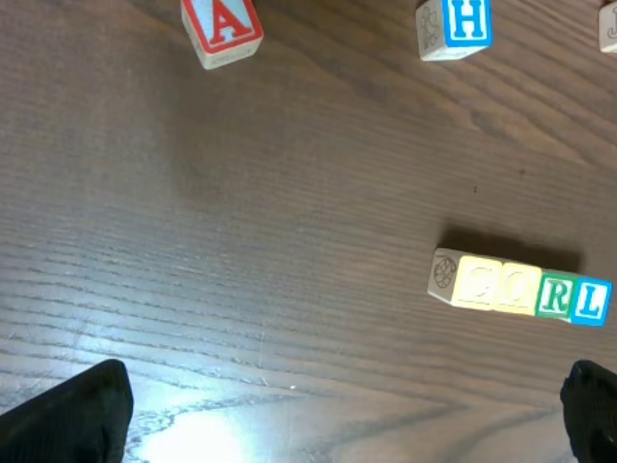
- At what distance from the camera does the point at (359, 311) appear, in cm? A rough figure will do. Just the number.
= 27
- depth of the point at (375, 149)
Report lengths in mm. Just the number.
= 264
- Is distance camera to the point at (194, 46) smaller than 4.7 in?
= no
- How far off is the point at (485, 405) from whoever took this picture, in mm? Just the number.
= 304
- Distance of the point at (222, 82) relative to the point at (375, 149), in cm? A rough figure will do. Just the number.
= 9
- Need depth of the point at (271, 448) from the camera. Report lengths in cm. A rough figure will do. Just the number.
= 27
